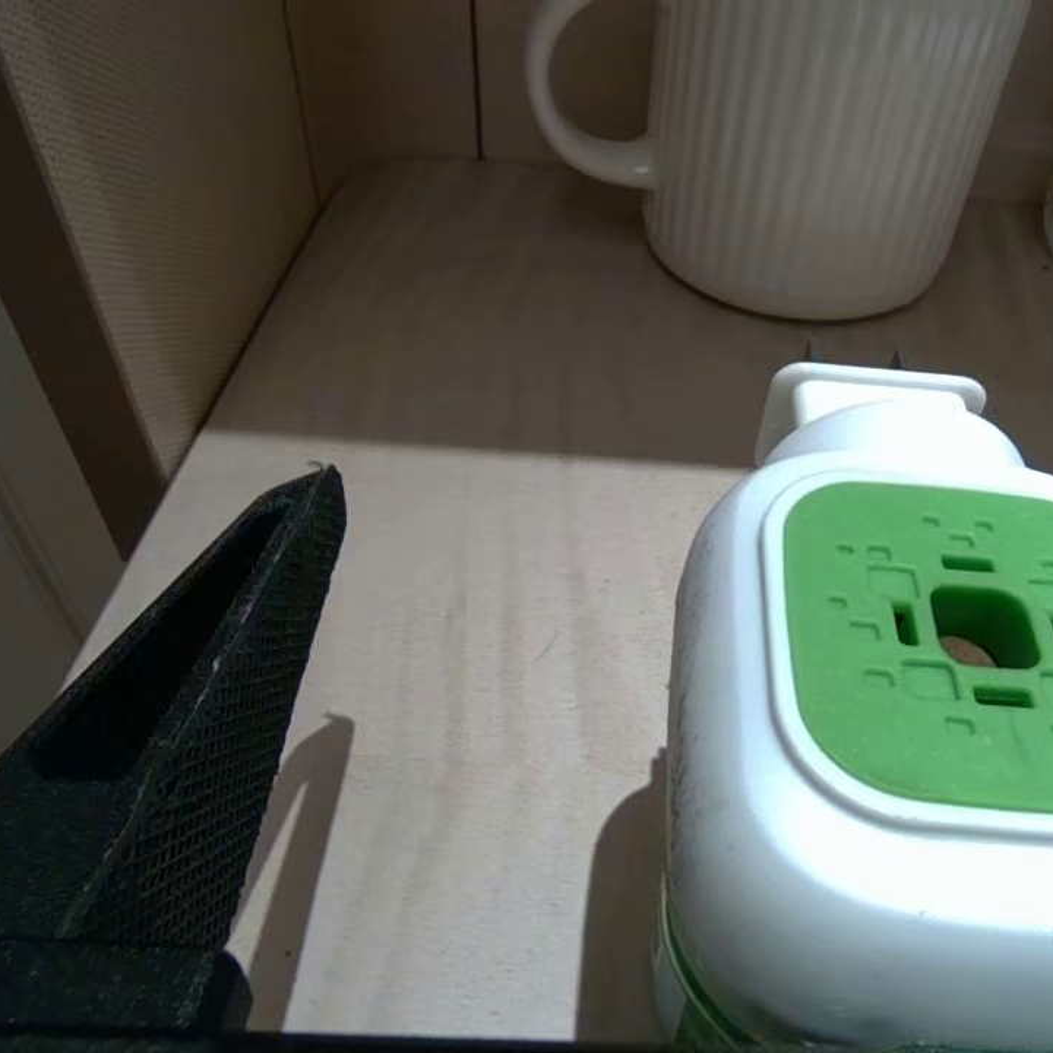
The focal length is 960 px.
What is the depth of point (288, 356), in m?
0.225
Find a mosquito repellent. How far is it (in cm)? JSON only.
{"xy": [979, 875], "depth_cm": 6.3}
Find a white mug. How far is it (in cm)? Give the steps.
Position in the image: (803, 158)
Opposite edges: (566, 160), (977, 160)
Size in pixels = 977 - 566 = 411 px
True size ~ 10.4 cm
Depth = focal length * true size / size in pixels = 960 * 10.4 / 411 = 24.3 cm
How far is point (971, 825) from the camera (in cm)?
6.4
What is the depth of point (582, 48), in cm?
24.0
